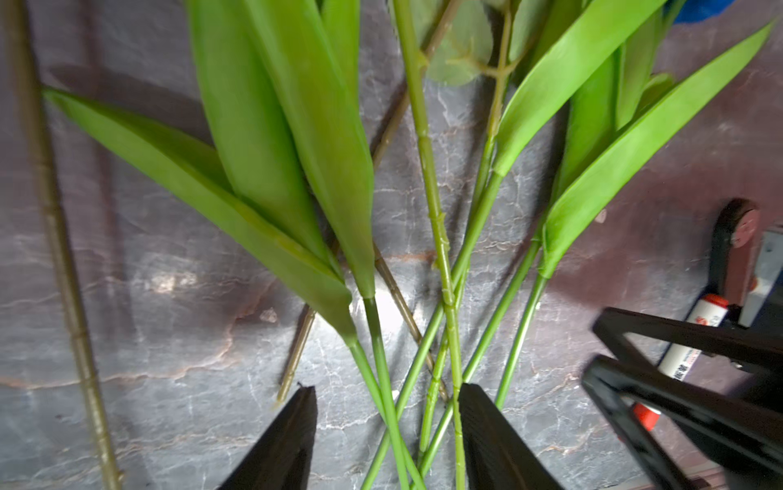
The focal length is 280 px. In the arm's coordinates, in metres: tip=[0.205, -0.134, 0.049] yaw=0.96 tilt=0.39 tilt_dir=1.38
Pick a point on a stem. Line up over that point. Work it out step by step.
Stem: pixel (107, 458)
Where the gripper would land: (373, 364)
Offset right in the picture ≈ -0.094 m
Offset up in the picture ≈ -0.018 m
Picture right, in the arm's axes = (cos(yaw), sin(yaw)) = (cos(0.96), sin(0.96)) = (0.574, 0.819)
Picture up, in the arm's axes = (-sin(yaw), cos(yaw)) = (-0.819, 0.574)
Move = offset right · picture right + offset up · picture up = -0.094 · (0.574, 0.819) + (-0.018) · (-0.819, 0.574) = (-0.039, -0.087) m
Target = tip + move = (0.205, -0.134) + (-0.039, -0.087) = (0.166, -0.221) m
Length of the move = √((-0.039)² + (-0.087)²) = 0.095 m
Lined up already (within 0.02 m)? 0.095 ≥ 0.02, so no
